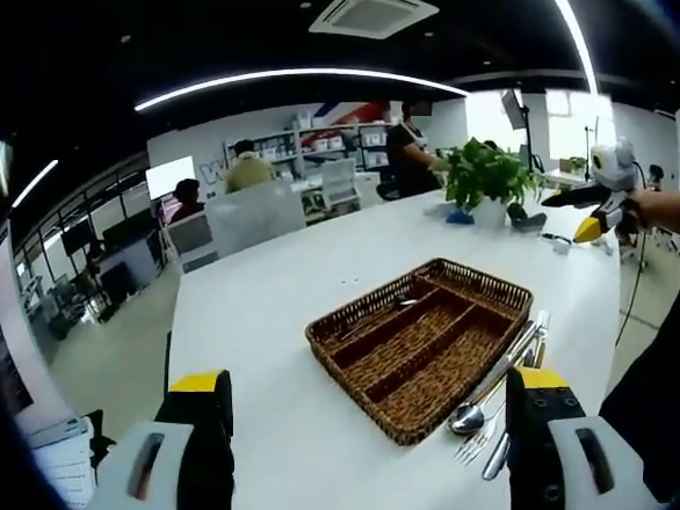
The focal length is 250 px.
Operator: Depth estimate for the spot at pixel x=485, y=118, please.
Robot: 4046 mm.
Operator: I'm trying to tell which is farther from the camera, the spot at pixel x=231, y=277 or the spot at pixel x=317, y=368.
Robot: The spot at pixel x=231, y=277.
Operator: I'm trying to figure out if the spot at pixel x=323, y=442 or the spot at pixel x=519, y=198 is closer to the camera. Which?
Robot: The spot at pixel x=323, y=442.
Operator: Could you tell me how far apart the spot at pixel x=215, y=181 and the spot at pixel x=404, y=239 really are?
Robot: 4555 mm.
